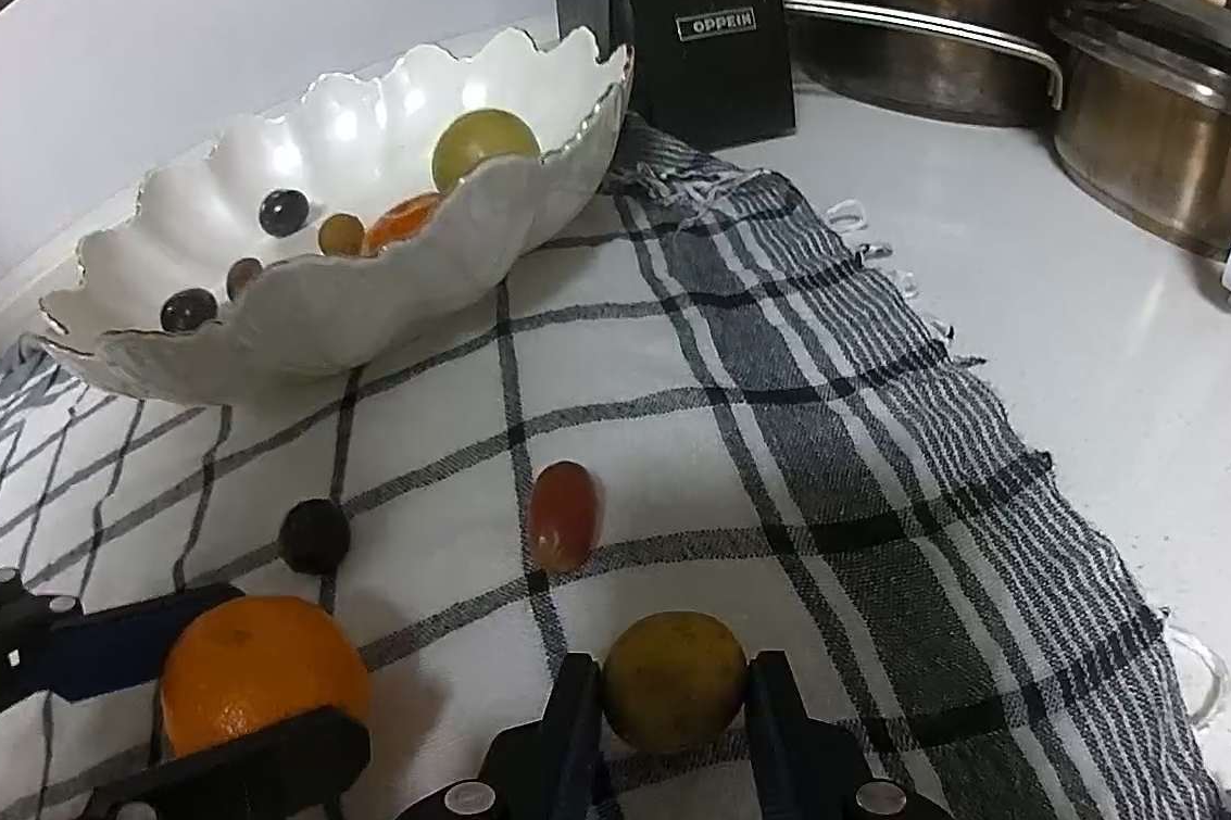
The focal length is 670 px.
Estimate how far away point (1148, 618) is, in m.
0.124
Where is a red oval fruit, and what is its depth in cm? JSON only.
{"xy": [565, 512], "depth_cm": 16.0}
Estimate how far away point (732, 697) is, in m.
0.115
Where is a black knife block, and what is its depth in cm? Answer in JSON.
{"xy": [714, 79], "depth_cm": 28.6}
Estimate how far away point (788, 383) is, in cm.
19.6
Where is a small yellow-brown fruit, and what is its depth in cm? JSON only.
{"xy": [677, 681], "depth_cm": 11.2}
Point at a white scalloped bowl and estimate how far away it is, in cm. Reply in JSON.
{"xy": [359, 320], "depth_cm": 17.7}
